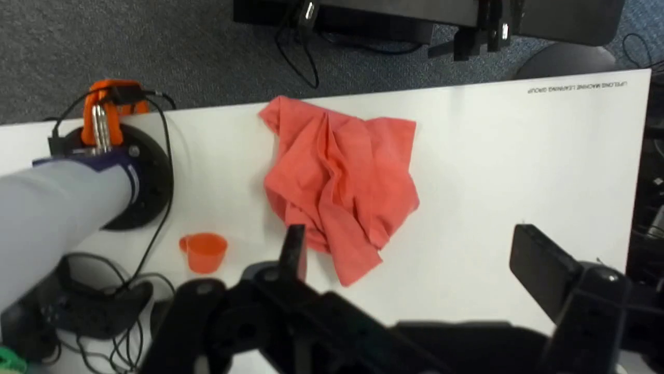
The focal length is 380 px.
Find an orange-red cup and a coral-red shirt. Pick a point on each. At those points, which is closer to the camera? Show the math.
Orange-red cup: pixel (206, 252), depth ≈ 56.5 cm
Coral-red shirt: pixel (347, 172), depth ≈ 48.7 cm
Compare the depths: 48.7 < 56.5
Closer to the camera: coral-red shirt
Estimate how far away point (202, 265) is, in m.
0.55
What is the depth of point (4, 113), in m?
1.24
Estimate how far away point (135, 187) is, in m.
0.51
